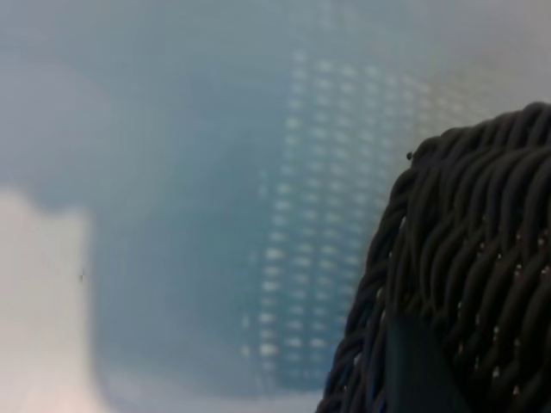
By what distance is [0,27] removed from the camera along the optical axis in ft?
0.51

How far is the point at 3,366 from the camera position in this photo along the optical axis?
0.16 m

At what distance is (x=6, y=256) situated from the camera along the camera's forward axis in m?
0.16

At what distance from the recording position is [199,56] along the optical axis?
178mm

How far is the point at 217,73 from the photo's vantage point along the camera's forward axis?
18.0cm

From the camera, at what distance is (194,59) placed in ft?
0.58

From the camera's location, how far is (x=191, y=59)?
0.18 meters

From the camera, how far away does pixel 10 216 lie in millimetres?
160
